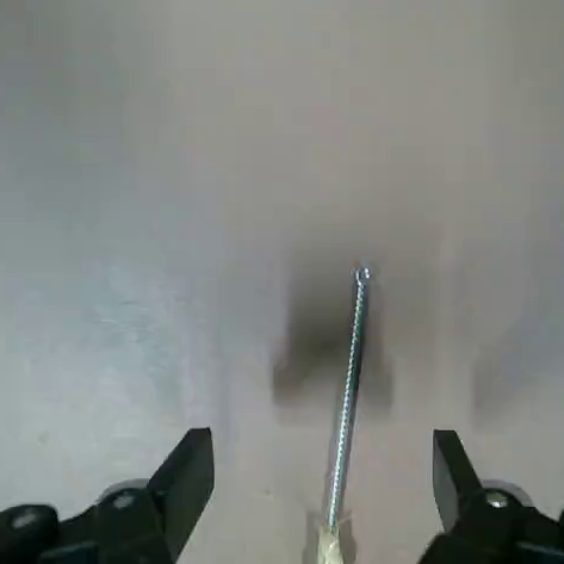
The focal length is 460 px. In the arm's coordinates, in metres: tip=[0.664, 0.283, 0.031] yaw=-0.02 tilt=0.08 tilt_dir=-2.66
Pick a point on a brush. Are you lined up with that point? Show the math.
Brush: at (349, 398)
Where the gripper would land: (333, 411)
Gap right in the picture ≈ 0.007 m
Gap up in the picture ≈ 0.005 m
Picture right, in the arm's axes = (cos(yaw), sin(yaw)) = (cos(-0.02), sin(-0.02)) = (1.000, -0.020)
Picture up, in the arm's axes = (-sin(yaw), cos(yaw)) = (0.020, 1.000)
Move = gap right × picture right + gap up × picture up = 0.007 × (1.000, -0.020) + 0.005 × (0.020, 1.000) = (0.007, 0.005) m
Goal = tip + move = (0.664, 0.283) + (0.007, 0.005) = (0.671, 0.288) m
Length of the move = √(0.007² + 0.005²) = 0.009 m
Lined up (within 0.02 m)? 0.009 < 0.02, so yes
